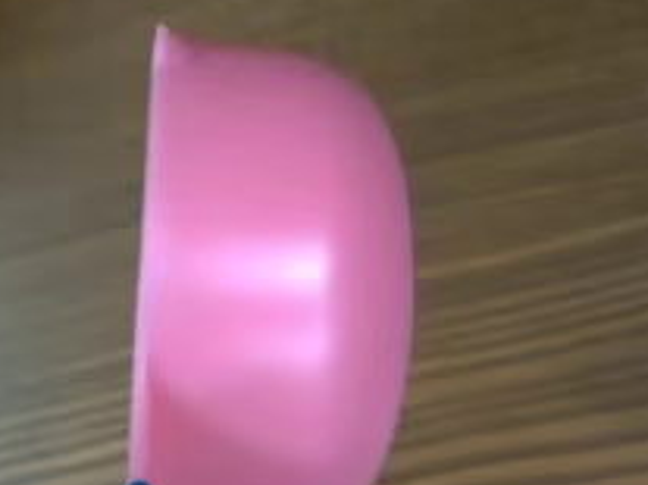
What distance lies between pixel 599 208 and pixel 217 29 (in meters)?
0.12

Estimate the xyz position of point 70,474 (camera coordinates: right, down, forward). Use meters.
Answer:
(-0.075, 0.069, 0.293)

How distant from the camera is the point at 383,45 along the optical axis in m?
0.30

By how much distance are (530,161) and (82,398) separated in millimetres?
146

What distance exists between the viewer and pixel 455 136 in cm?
29.8

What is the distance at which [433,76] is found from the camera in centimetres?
30.1

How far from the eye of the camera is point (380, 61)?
0.30 metres

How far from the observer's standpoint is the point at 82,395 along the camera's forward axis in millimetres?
296

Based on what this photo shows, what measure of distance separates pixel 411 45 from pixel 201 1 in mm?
65

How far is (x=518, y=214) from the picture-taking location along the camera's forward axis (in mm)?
294

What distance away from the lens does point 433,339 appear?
0.29m

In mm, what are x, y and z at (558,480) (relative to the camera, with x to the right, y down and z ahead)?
(61, 63, 283)

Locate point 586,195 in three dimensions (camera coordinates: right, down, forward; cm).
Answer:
(7.0, -1.3, 29.3)

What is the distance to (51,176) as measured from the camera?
30.7 centimetres

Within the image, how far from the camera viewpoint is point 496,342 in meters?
0.29

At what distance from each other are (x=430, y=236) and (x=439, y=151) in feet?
0.08
